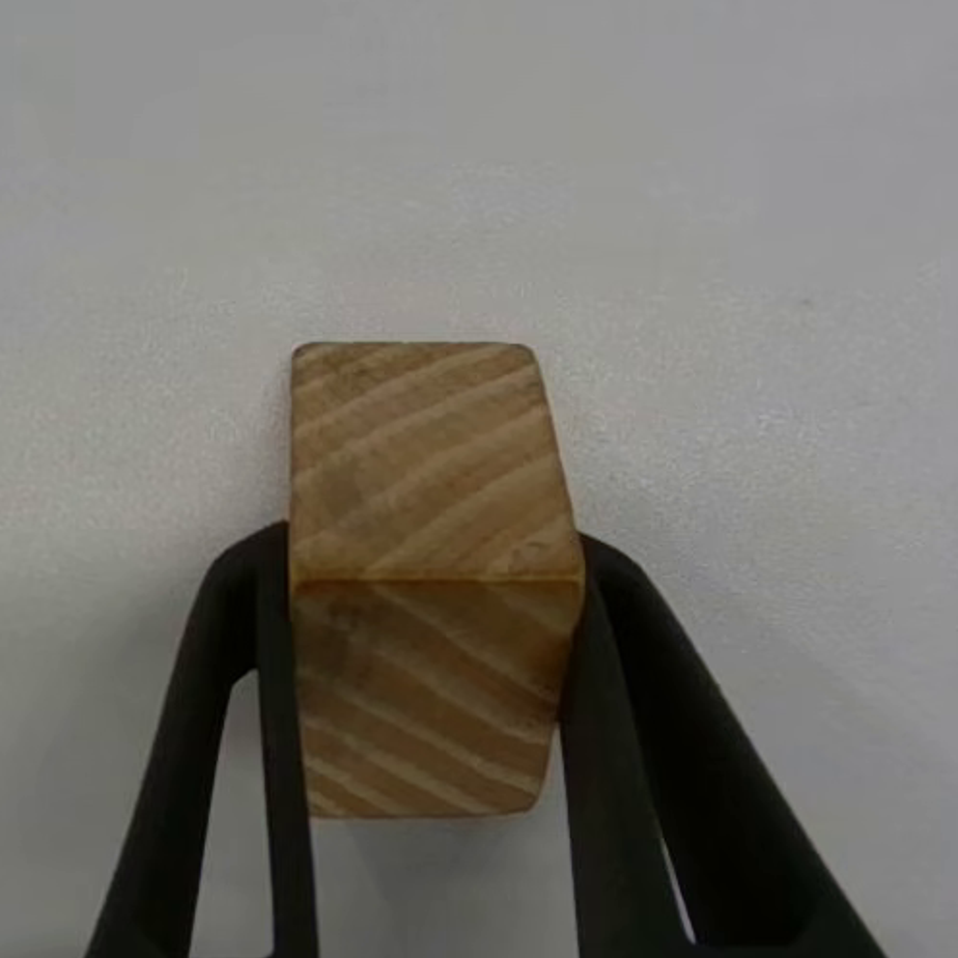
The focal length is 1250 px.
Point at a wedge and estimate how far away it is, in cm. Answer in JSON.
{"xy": [427, 580], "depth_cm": 10.1}
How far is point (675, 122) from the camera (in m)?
0.129
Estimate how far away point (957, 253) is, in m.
0.131
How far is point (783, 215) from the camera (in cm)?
13.0
